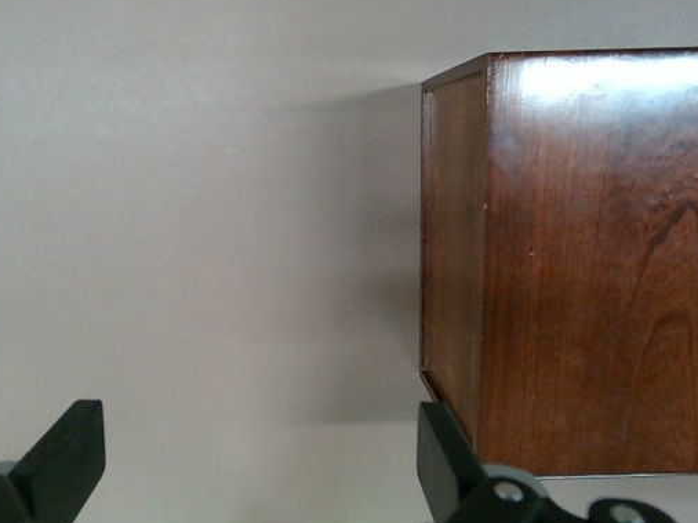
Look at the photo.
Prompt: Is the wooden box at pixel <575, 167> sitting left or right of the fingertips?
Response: Right.

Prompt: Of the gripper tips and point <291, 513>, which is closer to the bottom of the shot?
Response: Point <291, 513>.

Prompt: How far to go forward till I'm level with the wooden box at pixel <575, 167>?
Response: 9.7in.

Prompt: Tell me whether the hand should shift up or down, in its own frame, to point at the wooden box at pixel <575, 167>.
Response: Up.

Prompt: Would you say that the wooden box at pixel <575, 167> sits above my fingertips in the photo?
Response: Yes.

